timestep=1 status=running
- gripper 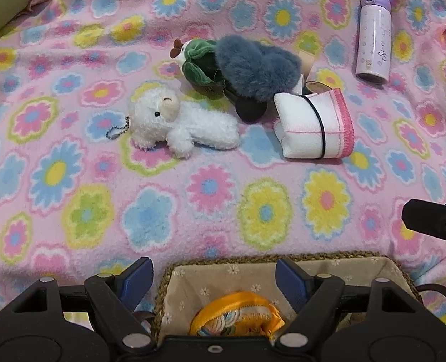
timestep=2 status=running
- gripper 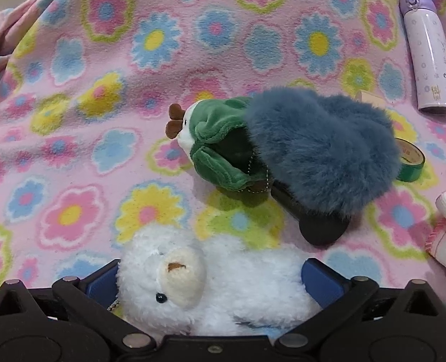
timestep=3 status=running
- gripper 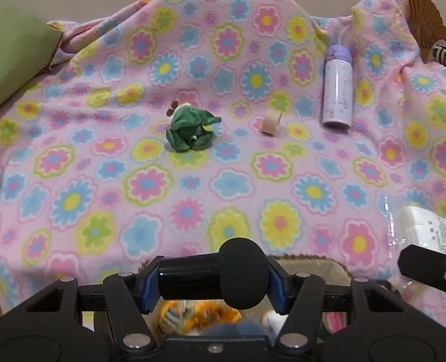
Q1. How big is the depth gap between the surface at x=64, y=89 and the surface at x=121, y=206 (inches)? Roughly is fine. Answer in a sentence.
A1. It's 5in deeper.

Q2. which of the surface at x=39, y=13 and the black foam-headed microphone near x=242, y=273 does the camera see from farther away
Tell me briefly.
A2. Probably the surface at x=39, y=13.

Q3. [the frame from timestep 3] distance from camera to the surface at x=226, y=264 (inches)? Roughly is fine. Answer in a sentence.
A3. I'd say 5in.

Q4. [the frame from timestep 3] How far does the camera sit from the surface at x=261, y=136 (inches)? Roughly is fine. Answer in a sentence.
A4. The depth is 19in.

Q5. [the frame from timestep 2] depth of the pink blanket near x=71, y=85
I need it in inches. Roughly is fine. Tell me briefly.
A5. 10in from the camera.

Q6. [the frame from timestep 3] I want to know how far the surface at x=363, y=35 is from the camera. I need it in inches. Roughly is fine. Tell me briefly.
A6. About 18in from the camera.

